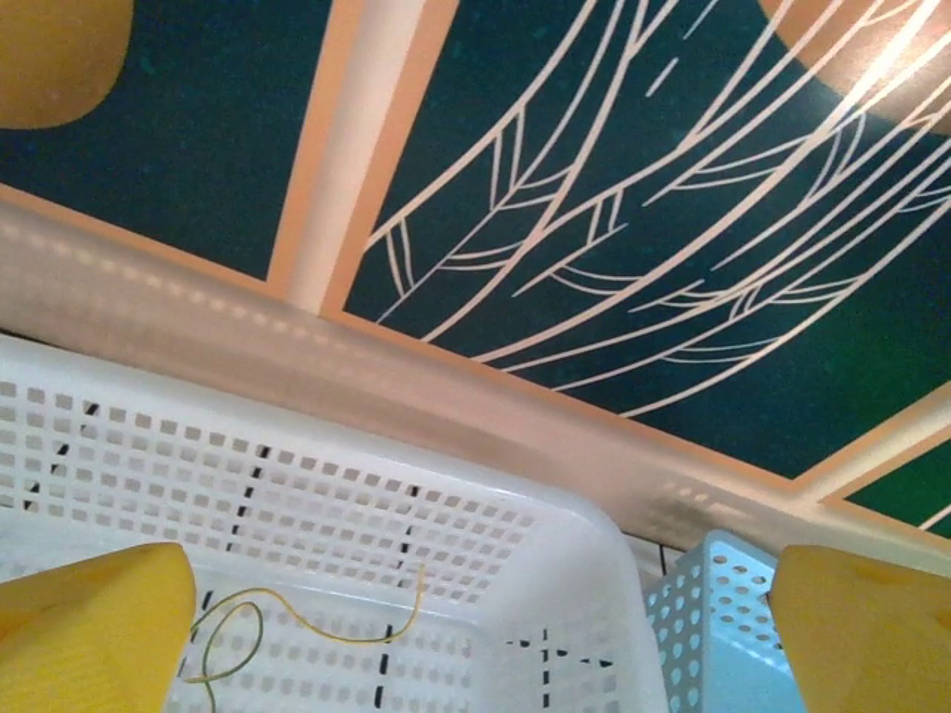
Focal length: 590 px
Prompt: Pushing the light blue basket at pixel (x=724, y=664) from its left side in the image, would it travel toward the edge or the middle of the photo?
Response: the edge

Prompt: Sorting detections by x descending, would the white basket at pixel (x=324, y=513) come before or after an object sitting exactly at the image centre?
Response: after

